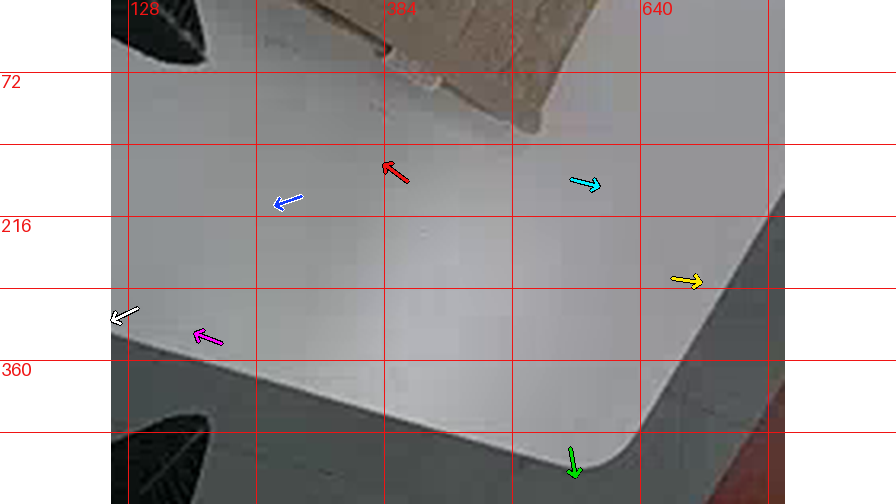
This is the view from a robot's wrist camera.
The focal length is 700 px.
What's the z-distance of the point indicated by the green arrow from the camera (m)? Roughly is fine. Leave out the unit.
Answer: 1.70
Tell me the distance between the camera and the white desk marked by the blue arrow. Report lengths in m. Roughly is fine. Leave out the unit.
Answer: 0.31
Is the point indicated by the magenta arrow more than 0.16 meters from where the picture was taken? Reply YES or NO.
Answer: YES
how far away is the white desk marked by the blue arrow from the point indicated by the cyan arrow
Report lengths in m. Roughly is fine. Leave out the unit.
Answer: 0.17
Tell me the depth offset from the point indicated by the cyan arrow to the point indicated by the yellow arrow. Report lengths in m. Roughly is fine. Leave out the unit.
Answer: 0.06
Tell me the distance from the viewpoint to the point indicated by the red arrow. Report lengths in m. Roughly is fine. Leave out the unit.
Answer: 0.32
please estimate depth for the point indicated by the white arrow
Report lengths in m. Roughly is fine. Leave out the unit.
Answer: 0.30
